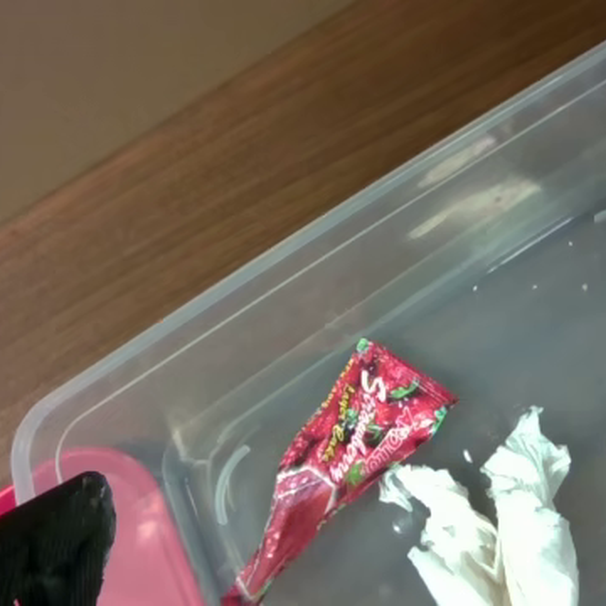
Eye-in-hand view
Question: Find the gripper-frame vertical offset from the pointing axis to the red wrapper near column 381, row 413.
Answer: The gripper's vertical error to the red wrapper near column 381, row 413, expressed in its own frame, is 0.081 meters down.

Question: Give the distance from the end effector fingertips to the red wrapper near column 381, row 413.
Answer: Close to 0.158 meters.

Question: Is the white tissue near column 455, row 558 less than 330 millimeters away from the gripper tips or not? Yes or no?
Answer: yes

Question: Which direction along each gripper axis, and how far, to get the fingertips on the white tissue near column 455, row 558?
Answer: Move the gripper 0.032 meters right, 0.110 meters down and 0.081 meters forward.

